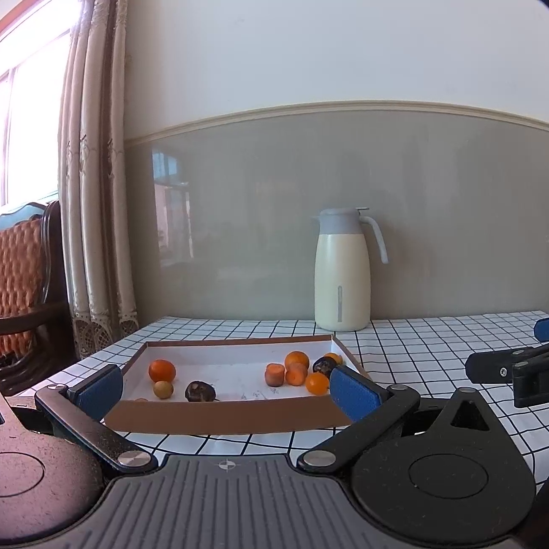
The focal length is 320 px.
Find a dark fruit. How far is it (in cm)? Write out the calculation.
Location: (199, 390)
Endpoints: (184, 391), (215, 391)
Apparent size = 215 - 184 = 31 px
Actual size ≈ 4.1 cm
Depth = focal length × actual size / apparent size = 320 × 4.1 / 31 = 42.3 cm
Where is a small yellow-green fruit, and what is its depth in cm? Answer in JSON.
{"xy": [163, 388], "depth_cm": 42.4}
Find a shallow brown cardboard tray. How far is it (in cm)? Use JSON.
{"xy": [227, 416], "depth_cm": 33.4}
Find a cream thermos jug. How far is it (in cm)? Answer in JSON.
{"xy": [341, 270], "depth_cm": 65.0}
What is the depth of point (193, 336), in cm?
72.1
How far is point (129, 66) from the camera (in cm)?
86.5
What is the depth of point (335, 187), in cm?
73.3
